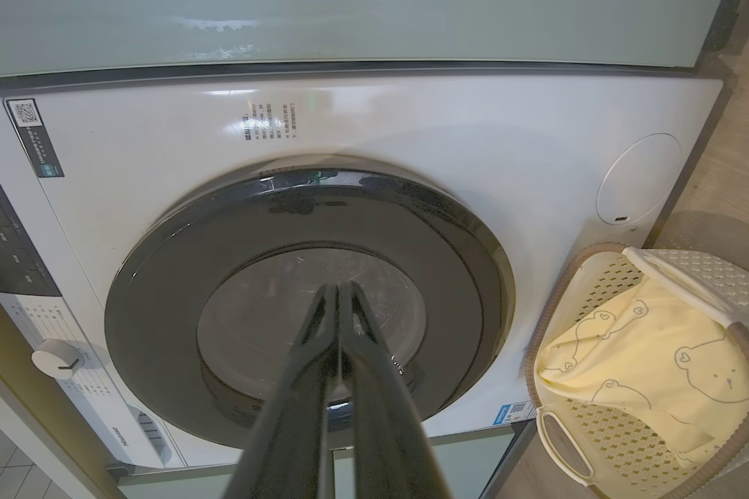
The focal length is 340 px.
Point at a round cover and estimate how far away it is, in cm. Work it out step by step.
Pixel: (639, 179)
Edge pixels: (616, 225), (664, 133)
Apparent span = sqrt((664 - 616)^2 + (225 - 133)^2) = 104 px
Actual span: about 11.2 cm
Distance = focal length * actual span / apparent span = 340 * 11.2 / 104 = 36.6 cm
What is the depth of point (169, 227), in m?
0.286
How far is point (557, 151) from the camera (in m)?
0.337
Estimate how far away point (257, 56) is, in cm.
25.8
